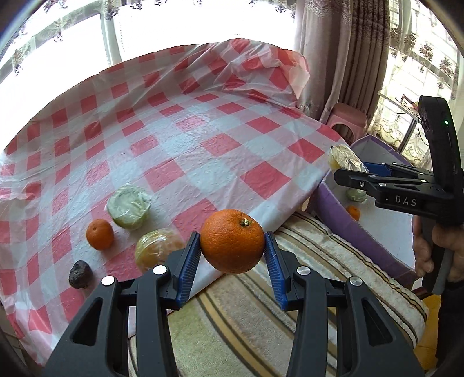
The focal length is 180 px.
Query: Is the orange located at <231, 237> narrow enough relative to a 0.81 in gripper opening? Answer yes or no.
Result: No
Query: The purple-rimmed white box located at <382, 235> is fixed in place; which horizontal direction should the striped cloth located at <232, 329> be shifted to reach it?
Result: Right
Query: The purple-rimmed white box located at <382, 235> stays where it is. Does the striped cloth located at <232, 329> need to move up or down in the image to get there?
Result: Up
